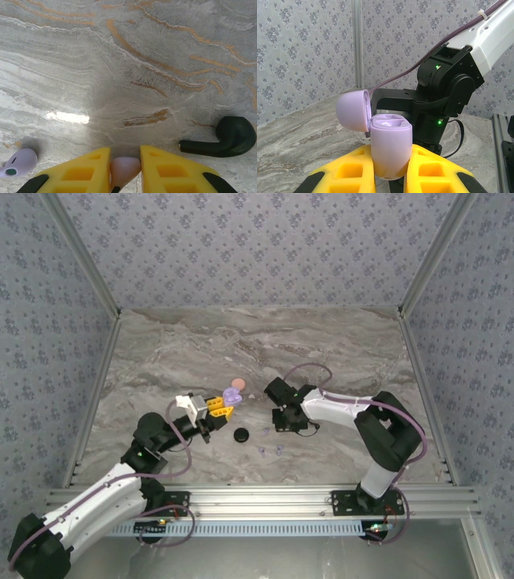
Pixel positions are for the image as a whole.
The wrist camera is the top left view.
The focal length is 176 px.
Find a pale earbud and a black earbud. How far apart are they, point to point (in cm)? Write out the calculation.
Pale earbud: pixel (125, 168), depth ≈ 8.8 cm
Black earbud: pixel (227, 140), depth ≈ 7.6 cm
Offset across the image ≈ 4.8 cm
Depth offset = 8.8 - 7.6 = 1.2 cm
Straight-line distance = sqrt(offset across the image^2 + depth offset^2) = sqrt(4.8^2 + 1.2^2) = 4.9 cm
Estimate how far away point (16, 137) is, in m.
0.101
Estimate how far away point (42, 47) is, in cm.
8.4
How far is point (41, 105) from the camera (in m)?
0.093
